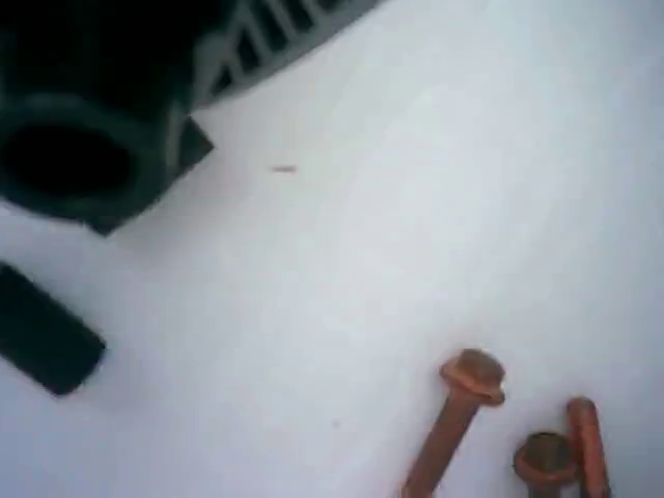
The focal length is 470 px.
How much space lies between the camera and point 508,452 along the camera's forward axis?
22.5cm

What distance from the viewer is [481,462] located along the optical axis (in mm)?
225

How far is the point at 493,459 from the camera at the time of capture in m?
0.225

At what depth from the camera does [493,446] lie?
22.7cm

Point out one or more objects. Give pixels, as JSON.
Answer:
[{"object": "black sleeve", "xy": [47, 333]}]
